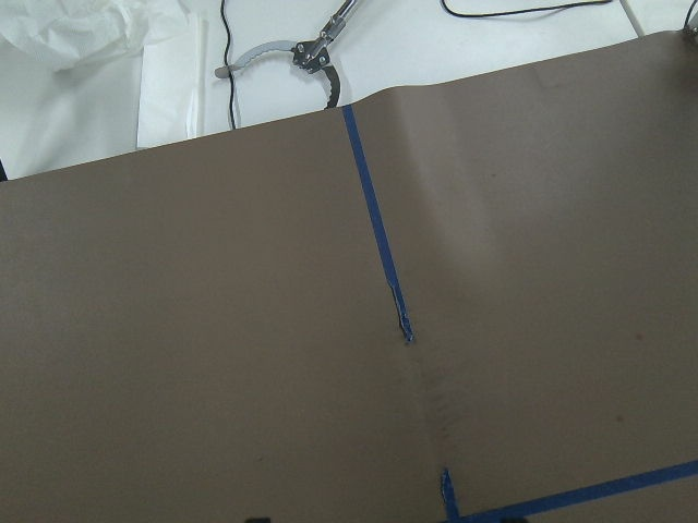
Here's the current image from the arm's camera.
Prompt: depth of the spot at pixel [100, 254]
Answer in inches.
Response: 19.4 inches

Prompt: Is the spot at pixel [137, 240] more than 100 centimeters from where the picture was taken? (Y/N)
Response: N

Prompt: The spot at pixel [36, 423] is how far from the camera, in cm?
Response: 44.4 centimeters

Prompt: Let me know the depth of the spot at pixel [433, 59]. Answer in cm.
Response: 66.3 centimeters

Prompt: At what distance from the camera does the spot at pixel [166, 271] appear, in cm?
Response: 48.1 centimeters

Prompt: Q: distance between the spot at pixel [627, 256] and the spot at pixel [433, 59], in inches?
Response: 14.2 inches

